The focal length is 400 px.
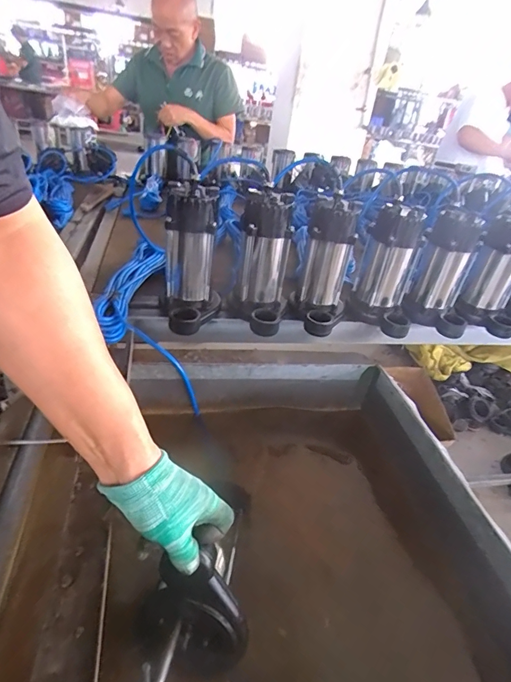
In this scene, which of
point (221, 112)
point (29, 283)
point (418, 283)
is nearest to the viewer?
point (29, 283)

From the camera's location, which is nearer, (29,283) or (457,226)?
(29,283)

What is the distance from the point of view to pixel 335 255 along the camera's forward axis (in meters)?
0.774

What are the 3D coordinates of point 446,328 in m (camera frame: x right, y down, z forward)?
(0.395, -0.025, 0.826)

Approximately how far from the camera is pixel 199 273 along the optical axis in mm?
735

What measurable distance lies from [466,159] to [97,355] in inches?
81.00

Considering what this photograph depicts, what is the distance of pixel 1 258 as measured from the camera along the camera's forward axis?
1.067 feet

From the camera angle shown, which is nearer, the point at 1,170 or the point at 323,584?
the point at 1,170

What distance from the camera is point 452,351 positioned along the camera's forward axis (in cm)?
205.0

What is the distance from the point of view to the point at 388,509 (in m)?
0.648

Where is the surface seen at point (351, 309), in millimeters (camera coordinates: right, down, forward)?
(208, -67, 865)

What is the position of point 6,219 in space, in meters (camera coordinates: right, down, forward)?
(-0.200, -0.097, 0.327)

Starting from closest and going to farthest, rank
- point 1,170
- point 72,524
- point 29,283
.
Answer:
point 1,170 → point 29,283 → point 72,524

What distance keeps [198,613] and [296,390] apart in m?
0.393

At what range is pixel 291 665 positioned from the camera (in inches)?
18.64

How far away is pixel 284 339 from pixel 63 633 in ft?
2.034

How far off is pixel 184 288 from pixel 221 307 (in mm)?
87

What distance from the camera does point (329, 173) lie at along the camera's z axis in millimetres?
1630

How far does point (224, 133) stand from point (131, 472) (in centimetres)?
158.5

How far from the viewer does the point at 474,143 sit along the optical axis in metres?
1.770

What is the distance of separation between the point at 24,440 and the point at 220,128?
1.493 meters

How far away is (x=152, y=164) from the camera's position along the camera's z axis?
158.4 centimetres

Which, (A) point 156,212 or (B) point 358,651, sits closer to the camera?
(B) point 358,651
